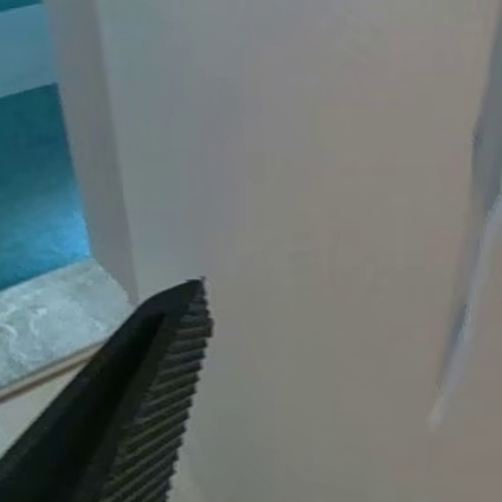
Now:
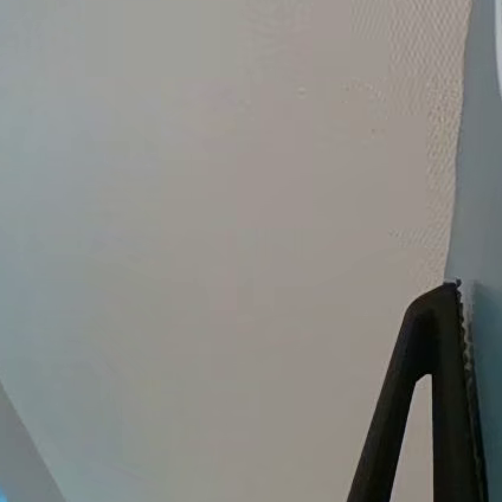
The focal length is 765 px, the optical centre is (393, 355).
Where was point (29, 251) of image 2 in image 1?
out of view
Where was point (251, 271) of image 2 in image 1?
out of view
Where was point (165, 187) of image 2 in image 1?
out of view
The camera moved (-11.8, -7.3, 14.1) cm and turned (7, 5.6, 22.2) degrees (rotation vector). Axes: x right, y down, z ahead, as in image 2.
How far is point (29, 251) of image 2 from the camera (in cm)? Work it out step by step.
Match in image 1: out of view, so can't triangulate
Estimated depth ≈ 48.7 cm
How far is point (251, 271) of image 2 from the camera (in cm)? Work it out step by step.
Match in image 1: out of view, so can't triangulate
Estimated depth ≈ 29.0 cm
